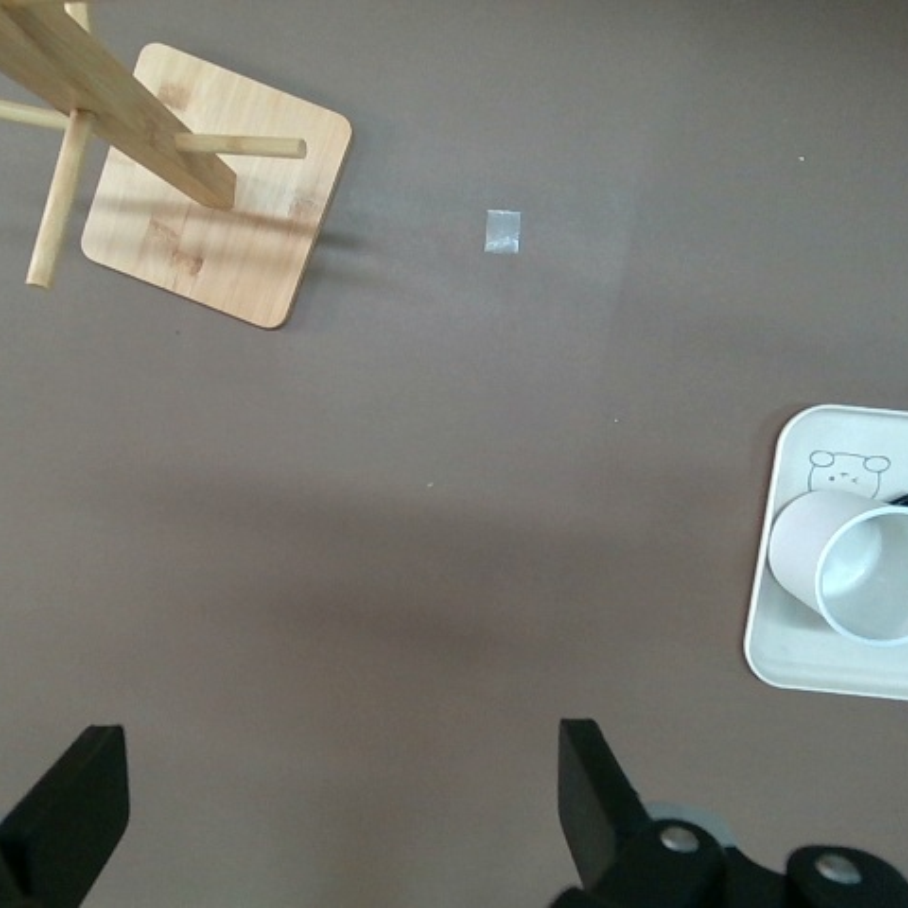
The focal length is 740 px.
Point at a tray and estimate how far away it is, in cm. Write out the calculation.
Location: (882, 454)
Endpoints: (866, 694), (893, 412)
Apparent span = √((893 - 866)² + (694 - 412)²) = 283 px
Real span ≈ 22.0 cm
Distance from the camera = focal length × real span / apparent span = 740 × 22.0 / 283 = 57.5 cm
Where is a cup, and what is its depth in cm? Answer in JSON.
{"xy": [876, 568], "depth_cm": 55.1}
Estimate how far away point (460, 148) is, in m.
0.524
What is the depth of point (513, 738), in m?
0.583
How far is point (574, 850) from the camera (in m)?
0.138
